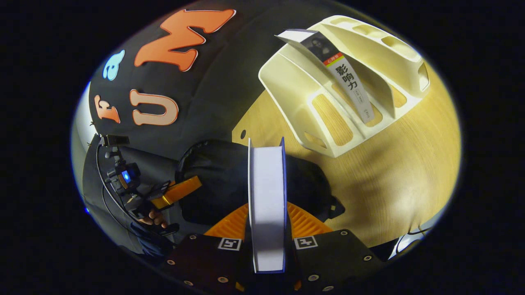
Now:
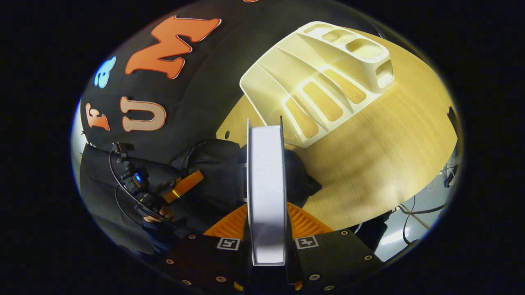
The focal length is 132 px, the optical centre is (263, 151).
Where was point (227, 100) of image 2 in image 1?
[245, 95]
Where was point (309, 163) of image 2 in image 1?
[337, 177]
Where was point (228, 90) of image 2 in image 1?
[246, 83]
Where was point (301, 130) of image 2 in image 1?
[330, 136]
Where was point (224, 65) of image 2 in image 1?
[242, 58]
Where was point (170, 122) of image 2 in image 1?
[183, 117]
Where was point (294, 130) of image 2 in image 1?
[322, 136]
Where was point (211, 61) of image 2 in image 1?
[227, 53]
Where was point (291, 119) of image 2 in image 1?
[318, 121]
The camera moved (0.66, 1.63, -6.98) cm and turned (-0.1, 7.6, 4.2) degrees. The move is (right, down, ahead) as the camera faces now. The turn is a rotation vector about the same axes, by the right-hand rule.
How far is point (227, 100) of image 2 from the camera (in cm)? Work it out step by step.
In image 1: (245, 95)
Lens distortion: too large to triangulate
Depth by eye ≈ 68.9 cm
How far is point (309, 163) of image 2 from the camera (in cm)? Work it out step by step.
In image 1: (337, 177)
Lens distortion: too large to triangulate
Depth by eye ≈ 33.9 cm
